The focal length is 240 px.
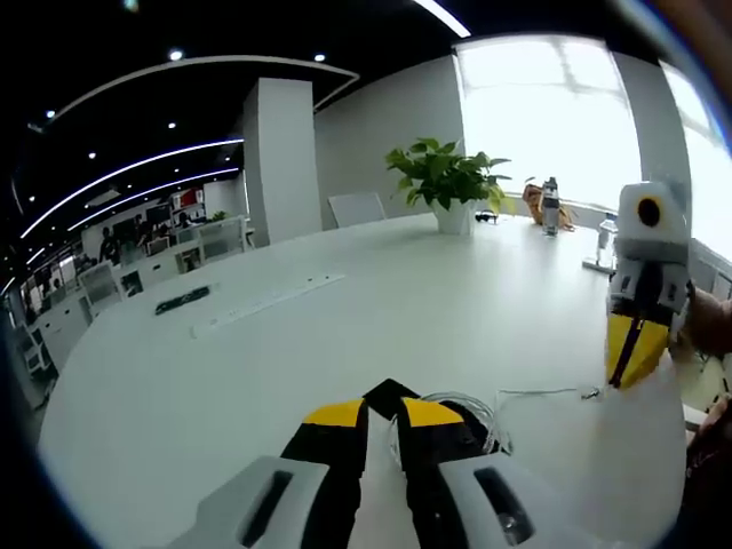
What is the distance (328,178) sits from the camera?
3.330 meters

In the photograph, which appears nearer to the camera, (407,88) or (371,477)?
(371,477)

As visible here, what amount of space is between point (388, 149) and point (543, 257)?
2542mm

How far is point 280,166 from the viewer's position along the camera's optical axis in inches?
89.39

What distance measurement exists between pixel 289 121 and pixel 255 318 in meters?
2.784

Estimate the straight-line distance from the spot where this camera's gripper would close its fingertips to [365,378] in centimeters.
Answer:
9.0

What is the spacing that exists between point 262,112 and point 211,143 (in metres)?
2.351

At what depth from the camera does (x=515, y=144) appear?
5.254 ft

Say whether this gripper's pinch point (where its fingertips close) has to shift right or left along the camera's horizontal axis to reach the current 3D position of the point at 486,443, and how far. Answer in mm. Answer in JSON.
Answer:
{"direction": "right", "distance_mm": 73}

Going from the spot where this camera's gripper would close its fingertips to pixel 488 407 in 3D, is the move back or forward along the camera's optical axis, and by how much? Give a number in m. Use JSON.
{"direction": "forward", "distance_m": 0.032}

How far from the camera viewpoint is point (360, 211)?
1400mm

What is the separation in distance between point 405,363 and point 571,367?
174 millimetres

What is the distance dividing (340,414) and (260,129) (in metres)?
2.839

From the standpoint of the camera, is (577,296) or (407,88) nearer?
(577,296)

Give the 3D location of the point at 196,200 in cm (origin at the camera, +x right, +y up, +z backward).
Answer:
(-400.6, 196.3, -396.8)

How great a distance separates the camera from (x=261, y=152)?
6.758 feet

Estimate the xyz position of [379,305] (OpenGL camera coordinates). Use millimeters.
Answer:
(3, -23, -340)

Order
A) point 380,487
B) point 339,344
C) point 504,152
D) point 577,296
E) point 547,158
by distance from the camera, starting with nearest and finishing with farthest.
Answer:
point 380,487, point 339,344, point 577,296, point 547,158, point 504,152

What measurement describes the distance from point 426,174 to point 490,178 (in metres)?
0.212

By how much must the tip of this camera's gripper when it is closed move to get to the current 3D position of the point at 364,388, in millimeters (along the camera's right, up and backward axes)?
(-9, -35, -72)

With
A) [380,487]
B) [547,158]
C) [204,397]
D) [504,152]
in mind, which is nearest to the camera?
[380,487]

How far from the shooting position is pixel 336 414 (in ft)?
0.291

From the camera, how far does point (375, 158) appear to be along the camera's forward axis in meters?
2.660

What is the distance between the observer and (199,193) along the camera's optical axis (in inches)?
157.81

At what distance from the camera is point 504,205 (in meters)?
0.753

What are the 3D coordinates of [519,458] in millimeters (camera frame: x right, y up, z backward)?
(94, -111, -109)

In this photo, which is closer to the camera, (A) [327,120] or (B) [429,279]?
(B) [429,279]
